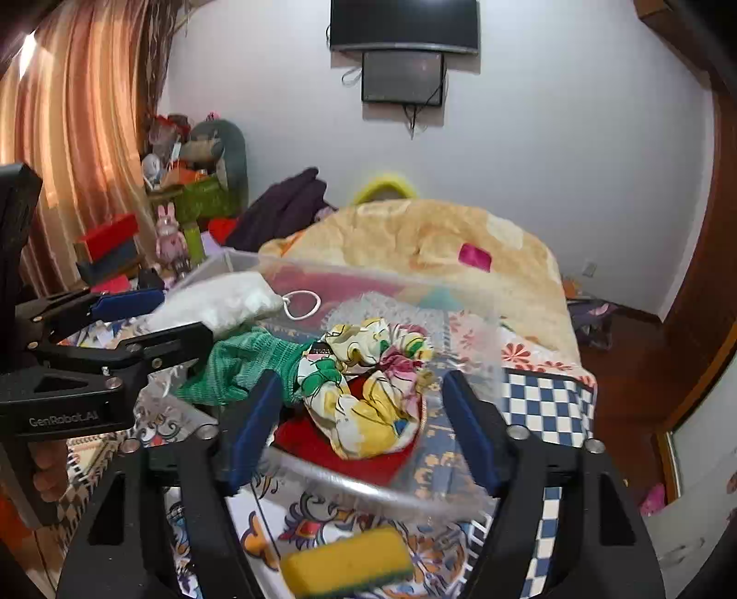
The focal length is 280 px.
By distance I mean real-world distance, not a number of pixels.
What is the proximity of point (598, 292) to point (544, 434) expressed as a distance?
1817mm

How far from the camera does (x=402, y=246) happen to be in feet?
2.275

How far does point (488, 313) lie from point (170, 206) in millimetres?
1156

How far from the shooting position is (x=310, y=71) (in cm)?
112.8

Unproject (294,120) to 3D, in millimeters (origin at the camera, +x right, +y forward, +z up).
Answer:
(-367, 1322, 1031)

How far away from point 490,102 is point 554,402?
141.0 cm

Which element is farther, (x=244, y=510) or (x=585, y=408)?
(x=585, y=408)

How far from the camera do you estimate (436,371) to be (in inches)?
9.16

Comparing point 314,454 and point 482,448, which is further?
point 314,454

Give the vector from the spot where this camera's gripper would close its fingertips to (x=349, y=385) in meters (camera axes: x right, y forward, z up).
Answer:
(-0.007, 0.017, -0.006)

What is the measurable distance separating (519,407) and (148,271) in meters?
0.896

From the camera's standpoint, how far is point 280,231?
2.576 ft

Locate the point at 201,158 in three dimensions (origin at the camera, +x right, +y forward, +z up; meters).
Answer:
(-0.952, 1.356, 0.887)

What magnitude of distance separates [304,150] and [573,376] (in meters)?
1.617

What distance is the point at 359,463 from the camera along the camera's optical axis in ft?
0.376

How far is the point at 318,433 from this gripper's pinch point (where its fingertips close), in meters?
0.039

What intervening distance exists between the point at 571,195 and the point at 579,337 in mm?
740

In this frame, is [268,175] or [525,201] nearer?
[525,201]

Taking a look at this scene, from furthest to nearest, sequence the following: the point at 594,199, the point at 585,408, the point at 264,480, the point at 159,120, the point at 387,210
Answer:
1. the point at 159,120
2. the point at 594,199
3. the point at 387,210
4. the point at 585,408
5. the point at 264,480

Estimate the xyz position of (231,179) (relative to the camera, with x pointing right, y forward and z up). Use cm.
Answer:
(-75.8, 144.1, 74.3)

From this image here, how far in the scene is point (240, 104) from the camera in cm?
130.6

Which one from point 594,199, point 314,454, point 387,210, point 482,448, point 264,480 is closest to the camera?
point 482,448

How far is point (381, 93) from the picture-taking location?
108.1cm

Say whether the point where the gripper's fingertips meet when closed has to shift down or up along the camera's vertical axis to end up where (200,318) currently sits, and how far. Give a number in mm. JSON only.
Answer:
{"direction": "up", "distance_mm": 28}

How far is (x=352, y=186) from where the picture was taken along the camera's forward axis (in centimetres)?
148.0

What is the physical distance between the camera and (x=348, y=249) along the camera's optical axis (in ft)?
2.338

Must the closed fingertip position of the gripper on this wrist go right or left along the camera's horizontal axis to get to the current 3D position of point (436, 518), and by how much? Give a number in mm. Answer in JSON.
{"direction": "right", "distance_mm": 36}
